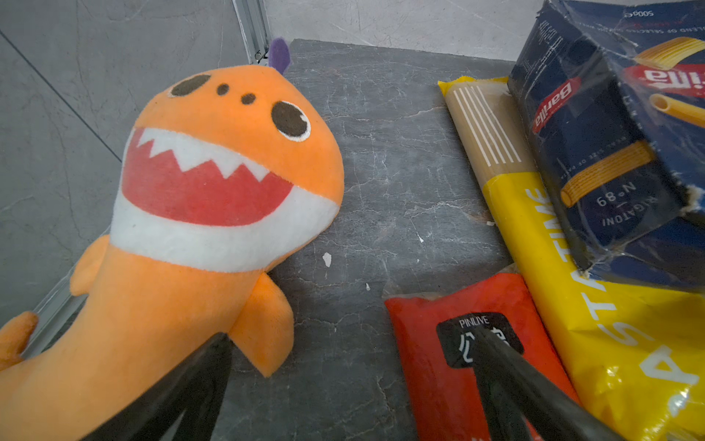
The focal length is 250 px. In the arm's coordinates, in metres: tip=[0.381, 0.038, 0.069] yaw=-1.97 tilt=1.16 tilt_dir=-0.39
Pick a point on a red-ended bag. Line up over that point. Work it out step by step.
Red-ended bag: pixel (434, 325)
Where the gripper would land: (352, 375)
Error right in the picture ≈ 0.044 m
Error up in the picture ≈ 0.017 m
Picture right, in the arm's axes = (cos(yaw), sin(yaw)) = (cos(-1.97), sin(-1.97)) = (-0.389, -0.921)
Picture up, in the arm's axes = (-sin(yaw), cos(yaw)) = (0.921, -0.389)
Move = error right * picture right + error up * picture up = 0.044 * (-0.389, -0.921) + 0.017 * (0.921, -0.389) = (-0.001, -0.047) m
New position = tip + move = (0.381, 0.038) + (-0.001, -0.047) = (0.380, -0.009) m
Length of the move = sqrt((-0.001)^2 + (-0.047)^2) = 0.047 m
Lined up before the move (within 0.02 m)? 0.047 >= 0.02, so no
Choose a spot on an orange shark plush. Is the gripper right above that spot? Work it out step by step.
Orange shark plush: pixel (231, 192)
Where the gripper would land: (352, 375)
Error right in the picture ≈ -0.052 m
Error up in the picture ≈ 0.054 m
Picture right, in the arm's axes = (cos(yaw), sin(yaw)) = (cos(-1.97), sin(-1.97)) = (-0.389, -0.921)
Picture up, in the arm's axes = (-sin(yaw), cos(yaw)) = (0.921, -0.389)
Move = error right * picture right + error up * picture up = -0.052 * (-0.389, -0.921) + 0.054 * (0.921, -0.389) = (0.070, 0.027) m
New position = tip + move = (0.381, 0.038) + (0.070, 0.027) = (0.451, 0.065) m
Length of the move = sqrt(0.070^2 + 0.027^2) = 0.075 m
Lined up (within 0.02 m)? 0.075 >= 0.02, so no
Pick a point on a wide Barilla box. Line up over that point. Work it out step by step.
Wide Barilla box: pixel (608, 77)
Where the gripper would land: (352, 375)
Error right in the picture ≈ 0.138 m
Error up in the picture ≈ 0.113 m
Picture right, in the arm's axes = (cos(yaw), sin(yaw)) = (cos(-1.97), sin(-1.97)) = (-0.389, -0.921)
Picture up, in the arm's axes = (-sin(yaw), cos(yaw)) = (0.921, -0.389)
Move = error right * picture right + error up * picture up = 0.138 * (-0.389, -0.921) + 0.113 * (0.921, -0.389) = (0.050, -0.171) m
New position = tip + move = (0.381, 0.038) + (0.050, -0.171) = (0.431, -0.133) m
Length of the move = sqrt(0.050^2 + (-0.171)^2) = 0.178 m
Lined up before the move (within 0.02 m)? 0.178 >= 0.02, so no
